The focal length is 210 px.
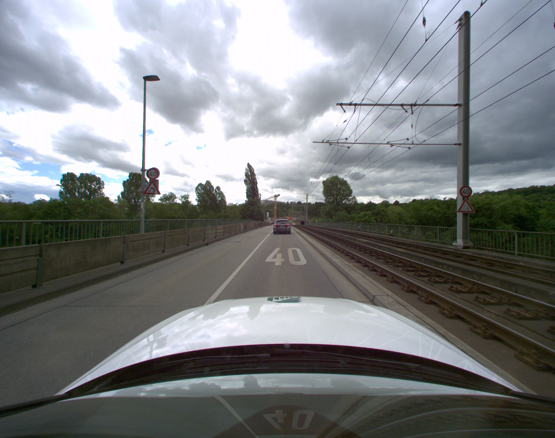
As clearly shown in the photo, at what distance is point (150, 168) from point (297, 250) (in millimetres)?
8506

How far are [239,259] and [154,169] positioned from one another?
7029 mm

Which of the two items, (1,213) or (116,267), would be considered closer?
(116,267)

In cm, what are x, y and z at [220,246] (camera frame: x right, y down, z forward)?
(-331, 156, 1130)

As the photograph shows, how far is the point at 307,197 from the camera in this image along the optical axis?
7956cm

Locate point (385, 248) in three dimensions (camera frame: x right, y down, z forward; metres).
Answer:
(5.04, 1.48, 10.10)

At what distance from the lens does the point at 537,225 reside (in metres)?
72.3

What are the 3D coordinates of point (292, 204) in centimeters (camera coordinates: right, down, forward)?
(419, -508, 7939)

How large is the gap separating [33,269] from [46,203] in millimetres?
111162

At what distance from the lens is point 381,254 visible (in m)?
8.80

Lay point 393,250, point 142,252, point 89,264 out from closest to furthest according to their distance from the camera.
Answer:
point 89,264 < point 142,252 < point 393,250

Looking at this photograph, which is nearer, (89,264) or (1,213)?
(89,264)

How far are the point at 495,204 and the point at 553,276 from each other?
327ft

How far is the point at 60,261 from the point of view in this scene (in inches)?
173

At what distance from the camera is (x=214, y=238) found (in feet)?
46.8

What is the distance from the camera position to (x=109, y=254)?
5.67 m

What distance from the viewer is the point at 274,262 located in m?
7.09

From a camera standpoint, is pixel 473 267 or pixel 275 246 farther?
pixel 275 246

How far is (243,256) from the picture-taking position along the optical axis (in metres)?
8.26

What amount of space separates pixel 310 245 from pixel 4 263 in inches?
404

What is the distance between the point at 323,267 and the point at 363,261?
1.66 m

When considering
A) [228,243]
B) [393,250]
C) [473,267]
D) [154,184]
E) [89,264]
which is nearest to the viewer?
[89,264]

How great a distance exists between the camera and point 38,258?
400 cm
